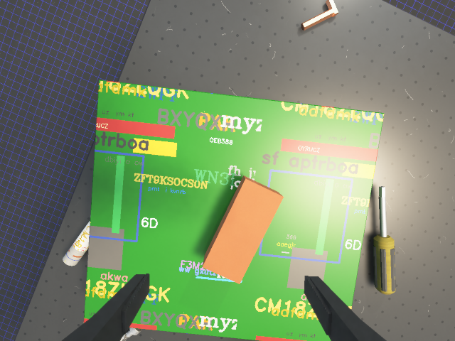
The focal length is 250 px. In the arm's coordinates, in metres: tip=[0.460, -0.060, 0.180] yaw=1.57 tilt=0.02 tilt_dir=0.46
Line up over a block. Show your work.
Block: at (242, 229)
Where the gripper would land: (226, 223)
Gap right in the image ~ 0.012 m
Gap up in the image ~ -0.005 m
Image right, in the arm's axes = (cos(yaw), sin(yaw)) = (cos(1.57), sin(1.57)) = (0.001, 1.000)
Image up, in the arm's axes = (-sin(yaw), cos(yaw)) = (-1.000, 0.001)
Move = gap right * image right + gap up * image up = 0.012 * (0.001, 1.000) + (-0.005) * (-1.000, 0.001) = (0.005, 0.012) m
Goal = tip + move = (0.460, -0.060) + (0.005, 0.012) = (0.465, -0.048) m
Distance to move = sqrt(0.005**2 + 0.012**2) = 0.013 m
Lined up already (within 0.02 m)? 0.013 < 0.02, so yes
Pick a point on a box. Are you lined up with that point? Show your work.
Box: at (189, 190)
Where the gripper would land: (226, 223)
Gap right in the image ~ -0.032 m
Gap up in the image ~ 0.022 m
Image right, in the arm's axes = (cos(yaw), sin(yaw)) = (cos(1.57), sin(1.57)) = (0.001, 1.000)
Image up, in the arm's axes = (-sin(yaw), cos(yaw)) = (-1.000, 0.001)
Move = gap right * image right + gap up * image up = -0.032 * (0.001, 1.000) + 0.022 * (-1.000, 0.001) = (-0.022, -0.032) m
Goal = tip + move = (0.460, -0.060) + (-0.022, -0.032) = (0.438, -0.092) m
Distance to move = sqrt((-0.022)**2 + (-0.032)**2) = 0.039 m
Lined up (within 0.02 m)? 0.039 >= 0.02, so no
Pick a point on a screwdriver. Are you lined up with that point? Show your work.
Screwdriver: at (384, 252)
Where the gripper would land: (226, 223)
Gap right in the image ~ 0.152 m
Gap up in the image ~ -0.042 m
Image right, in the arm's axes = (cos(yaw), sin(yaw)) = (cos(1.57), sin(1.57)) = (0.001, 1.000)
Image up, in the arm's axes = (-sin(yaw), cos(yaw)) = (-1.000, 0.001)
Move = gap right * image right + gap up * image up = 0.152 * (0.001, 1.000) + (-0.042) * (-1.000, 0.001) = (0.042, 0.152) m
Goal = tip + move = (0.460, -0.060) + (0.042, 0.152) = (0.502, 0.092) m
Distance to move = sqrt(0.042**2 + 0.152**2) = 0.158 m
Lined up (within 0.02 m)? 0.158 >= 0.02, so no
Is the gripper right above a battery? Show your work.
Battery: at (77, 248)
Where the gripper would land: (226, 223)
Gap right in the image ~ -0.144 m
Gap up in the image ~ -0.041 m
Image right, in the arm's axes = (cos(yaw), sin(yaw)) = (cos(1.57), sin(1.57)) = (0.001, 1.000)
Image up, in the arm's axes = (-sin(yaw), cos(yaw)) = (-1.000, 0.001)
Move = gap right * image right + gap up * image up = -0.144 * (0.001, 1.000) + (-0.041) * (-1.000, 0.001) = (0.041, -0.144) m
Goal = tip + move = (0.460, -0.060) + (0.041, -0.144) = (0.501, -0.204) m
Distance to move = sqrt(0.041**2 + (-0.144)**2) = 0.150 m
Lined up (within 0.02 m)? 0.150 >= 0.02, so no
